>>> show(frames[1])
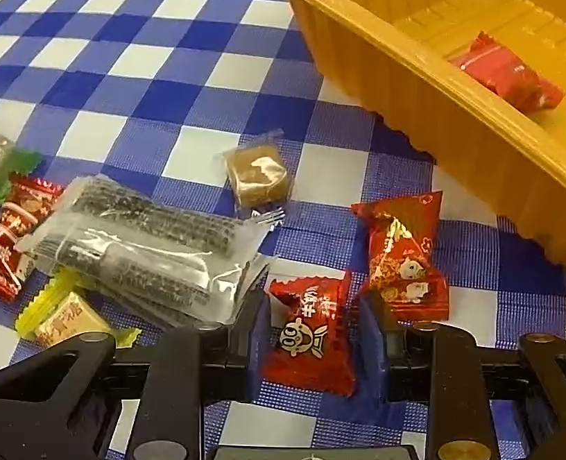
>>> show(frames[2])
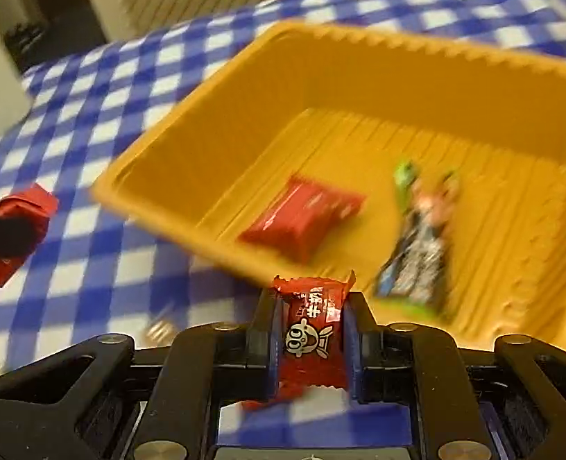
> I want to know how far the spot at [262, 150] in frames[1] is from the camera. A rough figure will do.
Approximately 20 centimeters
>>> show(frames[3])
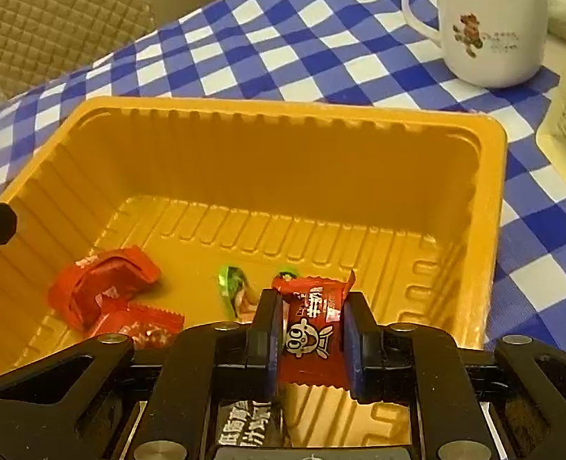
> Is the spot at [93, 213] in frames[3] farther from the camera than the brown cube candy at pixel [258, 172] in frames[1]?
Yes
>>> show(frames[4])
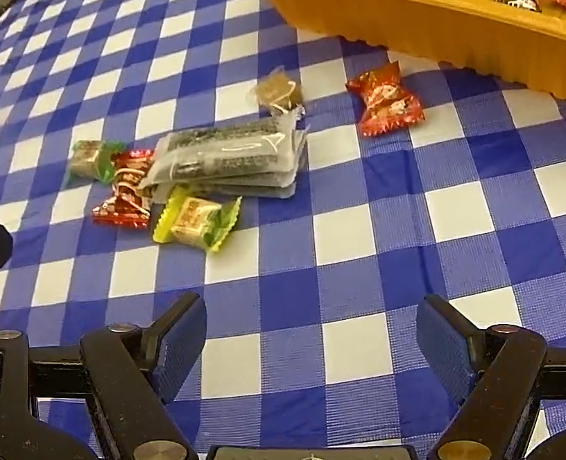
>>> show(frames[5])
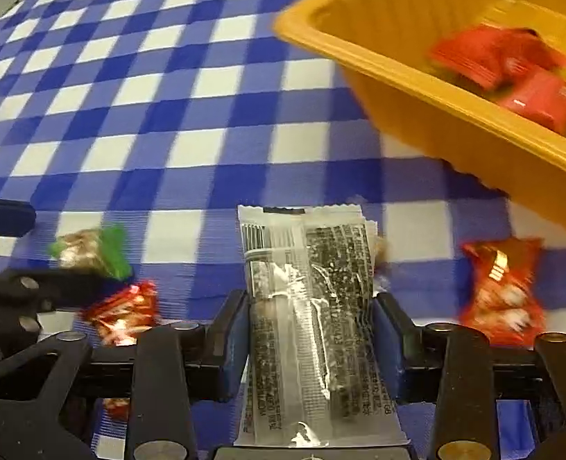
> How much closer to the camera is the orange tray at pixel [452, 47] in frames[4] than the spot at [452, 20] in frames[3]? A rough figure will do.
6 centimeters
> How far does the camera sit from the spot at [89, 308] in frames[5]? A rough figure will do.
Approximately 21 centimeters
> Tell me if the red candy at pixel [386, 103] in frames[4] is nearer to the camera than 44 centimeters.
Yes
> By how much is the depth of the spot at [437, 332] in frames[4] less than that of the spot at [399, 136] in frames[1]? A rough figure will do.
11 centimeters
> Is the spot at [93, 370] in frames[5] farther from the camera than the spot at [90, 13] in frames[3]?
No
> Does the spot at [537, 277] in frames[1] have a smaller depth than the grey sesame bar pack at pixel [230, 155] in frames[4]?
Yes
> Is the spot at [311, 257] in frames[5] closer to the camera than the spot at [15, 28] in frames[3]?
Yes
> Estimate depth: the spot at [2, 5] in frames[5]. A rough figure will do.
Approximately 200 centimeters
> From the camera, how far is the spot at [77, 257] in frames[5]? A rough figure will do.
Approximately 22 centimeters
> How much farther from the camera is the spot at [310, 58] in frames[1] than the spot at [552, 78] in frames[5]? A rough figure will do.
5 centimeters
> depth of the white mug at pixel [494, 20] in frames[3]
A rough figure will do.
Approximately 30 centimeters
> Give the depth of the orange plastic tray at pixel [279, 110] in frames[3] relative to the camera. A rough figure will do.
Approximately 28 centimeters
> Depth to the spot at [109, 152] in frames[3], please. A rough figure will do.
Approximately 34 centimeters
